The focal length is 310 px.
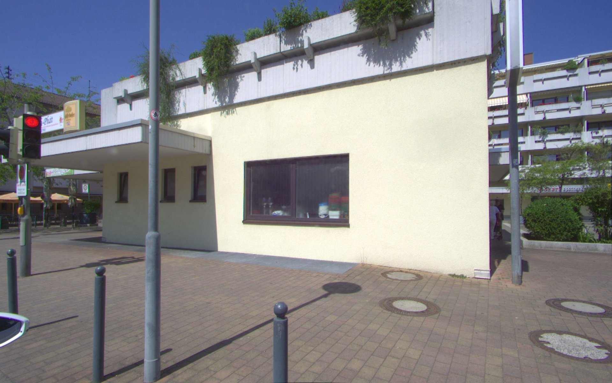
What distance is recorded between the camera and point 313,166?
739 cm

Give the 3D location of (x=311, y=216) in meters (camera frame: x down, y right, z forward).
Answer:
(0.44, 0.13, 7.49)

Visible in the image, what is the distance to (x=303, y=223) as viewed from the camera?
737cm

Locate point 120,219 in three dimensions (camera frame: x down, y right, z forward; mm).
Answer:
(730, -6422, 10797)

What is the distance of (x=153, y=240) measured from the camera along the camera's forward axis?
390 inches

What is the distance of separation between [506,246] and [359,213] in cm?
708

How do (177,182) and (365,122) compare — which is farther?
(177,182)

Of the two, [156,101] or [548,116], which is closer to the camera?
[156,101]

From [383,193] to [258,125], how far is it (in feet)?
12.0

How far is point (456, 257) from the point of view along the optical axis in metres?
5.84

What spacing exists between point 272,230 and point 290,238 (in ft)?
1.84

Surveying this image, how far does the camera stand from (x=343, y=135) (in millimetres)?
6967

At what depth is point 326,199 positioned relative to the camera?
23.7 ft

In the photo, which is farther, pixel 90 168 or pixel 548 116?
pixel 548 116

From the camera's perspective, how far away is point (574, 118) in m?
29.2

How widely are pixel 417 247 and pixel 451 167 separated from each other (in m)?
1.62

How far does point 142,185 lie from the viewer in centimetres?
1023

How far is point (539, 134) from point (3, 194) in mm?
48827

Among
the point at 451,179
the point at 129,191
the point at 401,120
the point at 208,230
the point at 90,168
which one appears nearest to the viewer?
the point at 451,179

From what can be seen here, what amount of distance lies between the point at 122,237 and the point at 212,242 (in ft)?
13.5

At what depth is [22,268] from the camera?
6.60m

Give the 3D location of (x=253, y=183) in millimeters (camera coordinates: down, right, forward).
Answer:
(-369, -1416, 8394)

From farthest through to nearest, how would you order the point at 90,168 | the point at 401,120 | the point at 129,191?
the point at 90,168
the point at 129,191
the point at 401,120
